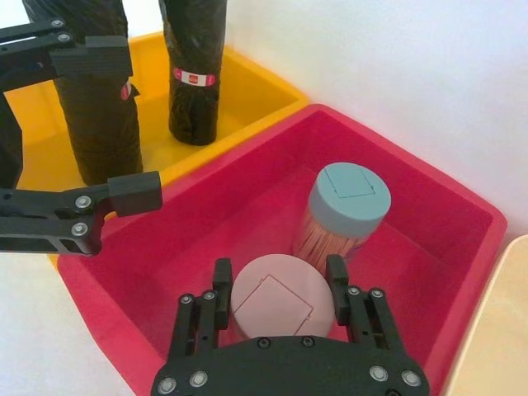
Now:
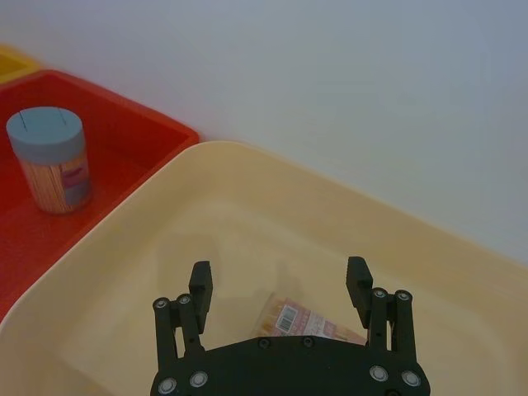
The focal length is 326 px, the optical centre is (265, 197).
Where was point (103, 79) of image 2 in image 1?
[377, 125]
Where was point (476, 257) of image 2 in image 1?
out of view
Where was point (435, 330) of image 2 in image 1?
out of view
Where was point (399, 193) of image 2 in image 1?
out of view
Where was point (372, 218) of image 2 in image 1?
out of view
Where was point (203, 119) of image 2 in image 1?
[510, 197]
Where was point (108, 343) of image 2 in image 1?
out of view
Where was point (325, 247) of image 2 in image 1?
out of view
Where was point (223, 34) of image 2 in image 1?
out of view
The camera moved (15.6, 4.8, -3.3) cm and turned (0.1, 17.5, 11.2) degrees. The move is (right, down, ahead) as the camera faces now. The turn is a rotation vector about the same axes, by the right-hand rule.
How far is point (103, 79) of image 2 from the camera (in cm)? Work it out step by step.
In image 1: (377, 125)
Lens distortion: small
Corrected for the turn = (377, 125) rotated by (-0.1, -17.5, -11.2) degrees = (259, 119)
Parallax in x = 259 - 103 = 156 px
Pixels from centre = 259 - 265 = -6 px
Depth = (focal length * move right - pixels from centre * move ahead) / parallax = (326 * 15.6 - (-6) * (-3.3)) / 156 = (5085.6 - 19.8) / 156 = 5065.8 / 156 = 32.5 cm
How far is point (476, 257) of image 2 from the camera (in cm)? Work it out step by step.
In image 1: out of view, so can't triangulate
Depth: about 27.1 cm
